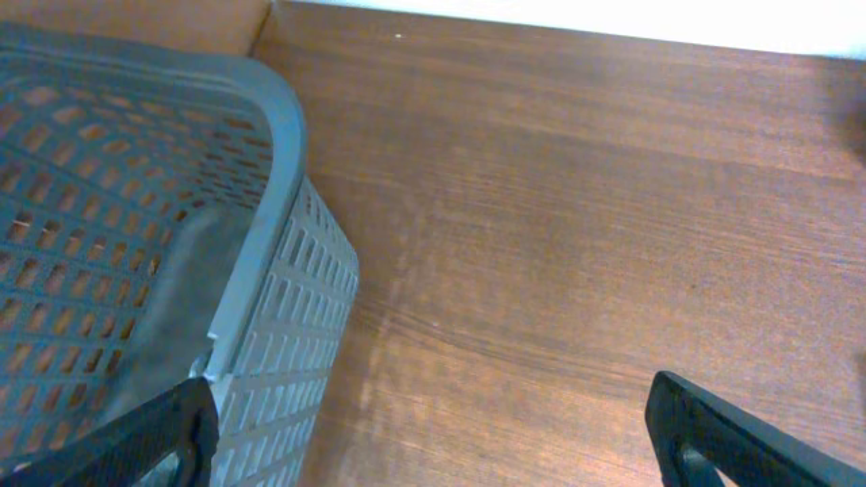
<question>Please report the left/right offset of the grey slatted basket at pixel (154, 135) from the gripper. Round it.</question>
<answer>0.24 meters to the left, roughly.</answer>
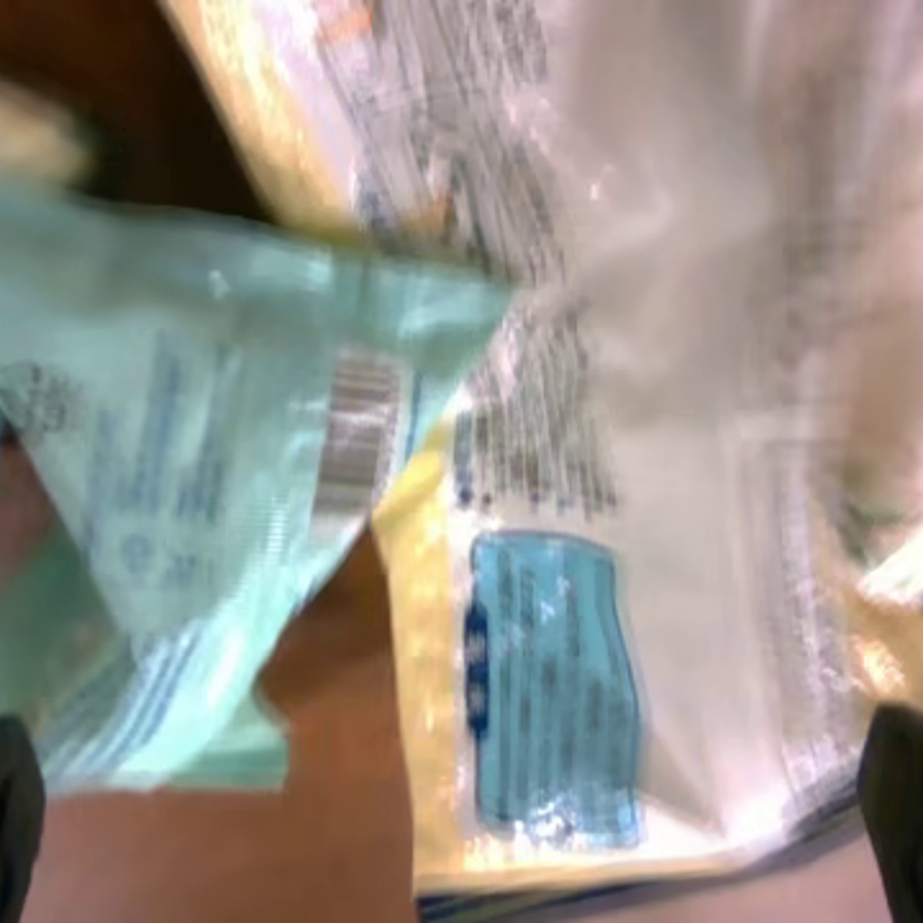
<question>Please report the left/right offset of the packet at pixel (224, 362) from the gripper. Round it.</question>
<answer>0.03 meters to the left, roughly.</answer>
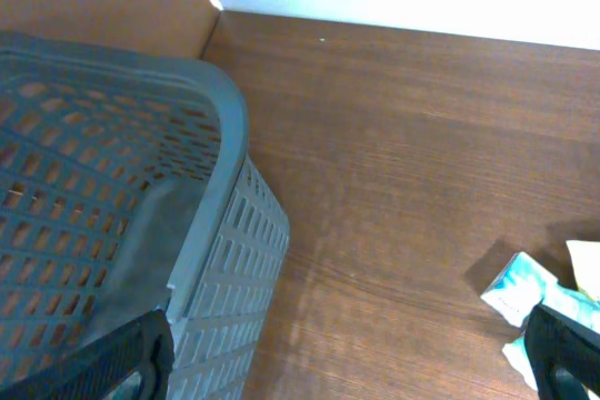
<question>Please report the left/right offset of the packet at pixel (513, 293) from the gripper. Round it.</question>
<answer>0.19 meters to the right, roughly.</answer>
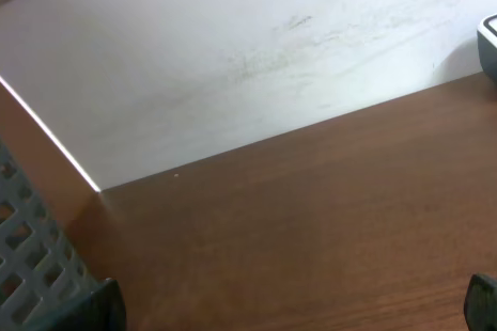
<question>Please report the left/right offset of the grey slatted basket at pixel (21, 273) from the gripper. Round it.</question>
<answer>0.22 meters to the left, roughly.</answer>
